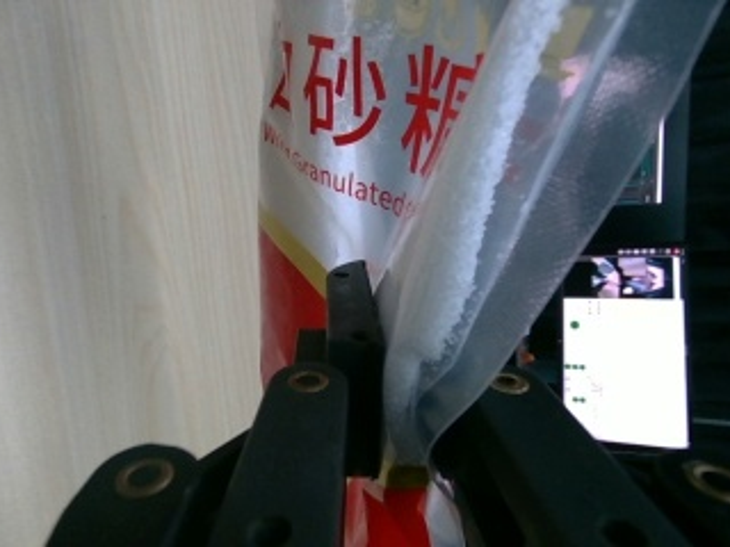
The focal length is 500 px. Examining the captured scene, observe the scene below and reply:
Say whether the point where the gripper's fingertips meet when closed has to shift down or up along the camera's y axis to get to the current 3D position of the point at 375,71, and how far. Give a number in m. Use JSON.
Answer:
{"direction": "up", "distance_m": 0.045}

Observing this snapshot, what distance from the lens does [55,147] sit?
21.6 cm

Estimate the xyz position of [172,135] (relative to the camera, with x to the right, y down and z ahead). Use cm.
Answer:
(-11.5, -8.2, 28.8)

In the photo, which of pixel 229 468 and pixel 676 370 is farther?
pixel 676 370

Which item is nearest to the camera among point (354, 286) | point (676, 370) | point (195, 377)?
point (354, 286)

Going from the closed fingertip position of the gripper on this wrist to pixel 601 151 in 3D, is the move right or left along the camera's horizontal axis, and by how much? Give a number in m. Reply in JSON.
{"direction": "right", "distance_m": 0.026}

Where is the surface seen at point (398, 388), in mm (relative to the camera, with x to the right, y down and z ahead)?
(5, 18, 77)

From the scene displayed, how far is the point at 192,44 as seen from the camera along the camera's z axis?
0.305 metres

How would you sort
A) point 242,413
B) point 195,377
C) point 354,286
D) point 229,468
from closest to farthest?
point 229,468
point 354,286
point 195,377
point 242,413

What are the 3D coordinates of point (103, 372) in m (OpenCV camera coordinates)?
(-0.130, 0.049, 0.239)

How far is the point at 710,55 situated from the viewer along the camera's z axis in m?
1.694

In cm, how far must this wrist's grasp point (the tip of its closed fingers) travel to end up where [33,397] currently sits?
17.7

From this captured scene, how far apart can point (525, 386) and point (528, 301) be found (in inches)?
0.51

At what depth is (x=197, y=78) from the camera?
12.18 inches

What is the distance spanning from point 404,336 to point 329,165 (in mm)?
51

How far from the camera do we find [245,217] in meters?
0.359

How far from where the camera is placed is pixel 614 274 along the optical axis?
4.843ft

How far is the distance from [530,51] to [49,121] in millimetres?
226

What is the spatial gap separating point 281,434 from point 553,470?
3.2 cm

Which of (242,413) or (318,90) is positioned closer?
(318,90)

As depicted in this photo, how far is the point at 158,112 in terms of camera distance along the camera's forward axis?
0.909ft

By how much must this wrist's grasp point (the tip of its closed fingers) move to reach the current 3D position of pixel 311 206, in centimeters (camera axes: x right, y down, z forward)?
(-1.6, -2.3, 1.0)

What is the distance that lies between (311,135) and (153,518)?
0.085 m

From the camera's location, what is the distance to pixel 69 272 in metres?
0.221

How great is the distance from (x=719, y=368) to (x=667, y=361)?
548mm

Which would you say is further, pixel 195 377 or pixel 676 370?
pixel 676 370

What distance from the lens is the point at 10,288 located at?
0.640 ft
